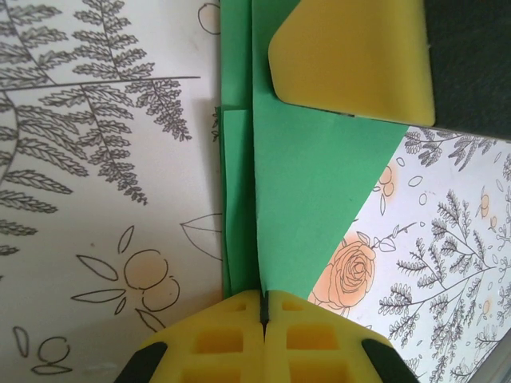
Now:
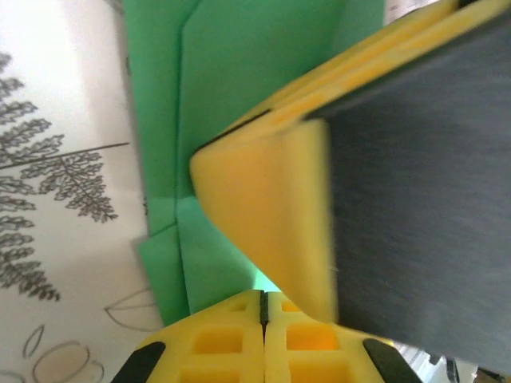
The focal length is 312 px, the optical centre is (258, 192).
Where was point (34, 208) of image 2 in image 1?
[132, 118]
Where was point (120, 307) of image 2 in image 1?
[194, 226]
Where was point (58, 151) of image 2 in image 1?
[150, 75]
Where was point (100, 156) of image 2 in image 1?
[179, 84]
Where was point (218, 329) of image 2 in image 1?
moved
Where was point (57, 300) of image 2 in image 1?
[144, 204]
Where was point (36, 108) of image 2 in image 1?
[137, 41]
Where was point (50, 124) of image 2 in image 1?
[146, 53]
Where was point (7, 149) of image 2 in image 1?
[117, 68]
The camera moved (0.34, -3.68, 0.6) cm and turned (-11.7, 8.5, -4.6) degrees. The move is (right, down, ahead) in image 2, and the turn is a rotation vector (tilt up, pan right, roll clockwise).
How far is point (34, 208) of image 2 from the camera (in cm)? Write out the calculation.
Match in image 1: (132, 118)
Lens distortion: small
Without the rotation = (132, 118) rotated by (11.7, -8.5, 4.6) degrees = (71, 23)
Shift in y = 23 - 208 = -185 px
Pixels from centre = 23 - 192 = -169 px
Depth = (focal length × move down - pixels from centre × move ahead) / shift = (312 × (-3.68) - (-169) × 0.6) / (-185) = (-1148.16 - (-101.4)) / (-185) = -1046.76 / (-185) = 5.7 cm
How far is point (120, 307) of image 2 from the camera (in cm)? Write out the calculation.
Match in image 1: (194, 226)
Lens distortion: small
Without the rotation = (194, 226) rotated by (11.7, -8.5, 4.6) degrees = (144, 155)
Shift in y = 155 - 307 = -152 px
Pixels from centre = 155 - 192 = -37 px
Depth = (focal length × move down - pixels from centre × move ahead) / shift = (312 × (-3.68) - (-37) × 0.6) / (-152) = (-1148.16 - (-22.2)) / (-152) = -1125.96 / (-152) = 7.4 cm
